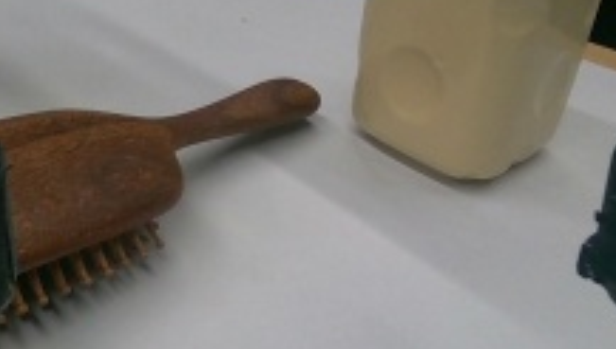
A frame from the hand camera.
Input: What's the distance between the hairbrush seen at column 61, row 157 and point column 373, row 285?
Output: 11.8 centimetres
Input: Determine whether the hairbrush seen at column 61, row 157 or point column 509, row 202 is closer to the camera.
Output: the hairbrush seen at column 61, row 157
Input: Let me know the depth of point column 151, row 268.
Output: 22.5 centimetres
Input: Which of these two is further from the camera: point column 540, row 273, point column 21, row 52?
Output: point column 21, row 52
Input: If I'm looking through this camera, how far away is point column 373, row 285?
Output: 23.0 centimetres
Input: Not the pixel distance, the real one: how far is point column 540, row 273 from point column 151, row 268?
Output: 14.5 centimetres
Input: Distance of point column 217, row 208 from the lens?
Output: 25.7 centimetres
